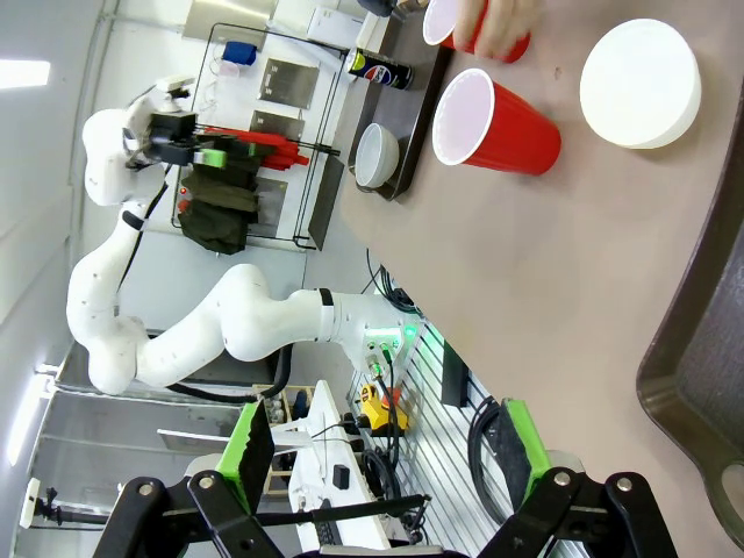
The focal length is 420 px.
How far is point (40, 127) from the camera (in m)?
2.353
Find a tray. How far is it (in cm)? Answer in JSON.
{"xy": [691, 374], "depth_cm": 24.1}
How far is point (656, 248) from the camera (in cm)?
28.5
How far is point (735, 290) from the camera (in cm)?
21.5
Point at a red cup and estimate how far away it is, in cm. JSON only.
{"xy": [469, 121], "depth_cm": 40.1}
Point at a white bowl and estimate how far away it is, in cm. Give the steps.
Pixel: (378, 154)
Endpoints: (371, 188), (383, 128)
Apparent size = √((383 − 371)² + (188 − 128)²) = 61 px
True size ≈ 10.4 cm
Distance from the camera = focal length × true size ÷ apparent size = 420 × 10.4 ÷ 61 = 71.6 cm
